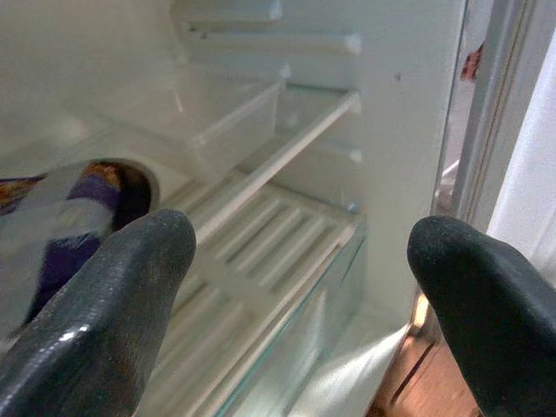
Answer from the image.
Question: Can you tell me which is farther away, the spot at pixel (524, 109) or the spot at pixel (404, 174)?
Answer: spot at pixel (404, 174)

Question: Can you tell me which is farther away, the spot at pixel (194, 37) or the spot at pixel (235, 203)?
Answer: spot at pixel (194, 37)

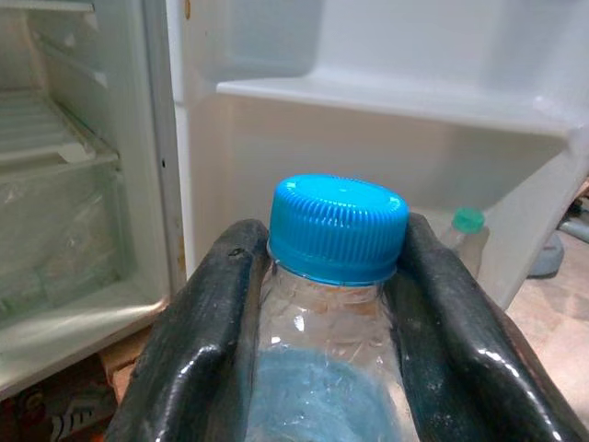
Question: Can you tell me which is farther away, the blue cap at pixel (339, 226) or the spot at pixel (513, 50)?
Answer: spot at pixel (513, 50)

